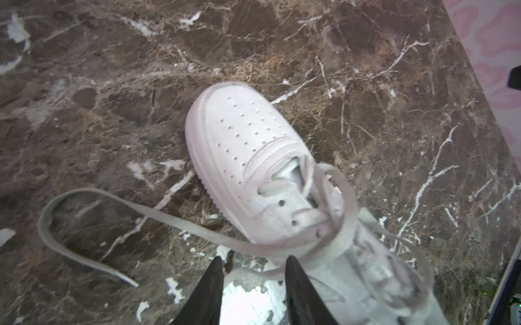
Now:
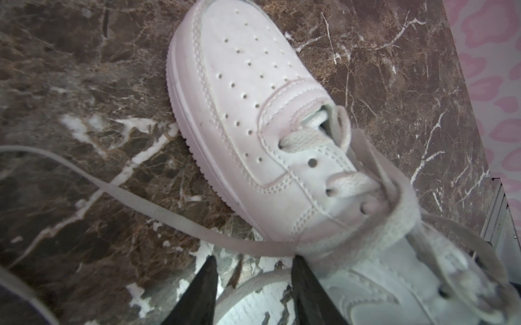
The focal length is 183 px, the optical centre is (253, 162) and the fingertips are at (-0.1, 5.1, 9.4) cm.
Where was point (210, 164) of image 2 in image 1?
[218, 200]
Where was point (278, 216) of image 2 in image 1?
[264, 238]
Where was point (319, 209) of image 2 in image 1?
[288, 234]
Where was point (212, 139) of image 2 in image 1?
[217, 185]
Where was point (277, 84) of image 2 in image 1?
[257, 147]
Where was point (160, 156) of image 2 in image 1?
[188, 186]
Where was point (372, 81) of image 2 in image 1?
[368, 107]
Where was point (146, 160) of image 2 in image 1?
[179, 189]
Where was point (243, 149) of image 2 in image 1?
[236, 193]
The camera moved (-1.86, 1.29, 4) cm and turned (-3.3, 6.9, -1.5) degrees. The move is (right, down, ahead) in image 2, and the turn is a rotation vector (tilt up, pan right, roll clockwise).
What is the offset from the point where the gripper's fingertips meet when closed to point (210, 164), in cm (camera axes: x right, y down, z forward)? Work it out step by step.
In image 1: (218, 200)
Lens distortion: small, but non-square pixels can throw off triangulation
Depth by eye ≈ 9.6 cm
Right of the camera = (x - centre x) × depth / focal length = (210 - 253) × 9.6 / 183 = -2.3 cm
Down from the camera = (y - centre y) × depth / focal length = (164 - 162) × 9.6 / 183 = 0.1 cm
From the fingertips = (right, down, depth) - fingertips = (-2.3, 0.1, 9.6) - (-0.1, 5.1, 9.4) = (-2.2, -5.0, 0.2) cm
Is that point where the fingertips would close? no
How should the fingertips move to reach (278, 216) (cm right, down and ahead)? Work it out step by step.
In image 1: (264, 238)
Lens distortion: small
Corrected for the turn = (264, 238) rotated by (3.3, -6.9, 1.5) degrees = (240, 226)
Shift in x = 240 - 278 = -38 px
Pixels from centre = 240 - 253 = -13 px
Depth = (focal length × move right - pixels from centre × move ahead) / shift = (183 × (-1.86) - (-13) × 4) / (-38) = (-340.38 - (-52)) / (-38) = -288.38 / (-38) = 7.6 cm
Right of the camera = (x - centre x) × depth / focal length = (278 - 253) × 7.6 / 183 = 1.0 cm
Down from the camera = (y - centre y) × depth / focal length = (216 - 162) × 7.6 / 183 = 2.2 cm
From the fingertips = (right, down, depth) - fingertips = (1.0, 2.2, 7.6) - (-0.1, 5.1, 9.4) = (1.1, -2.9, -1.8) cm
Is that point where the fingertips would close? no
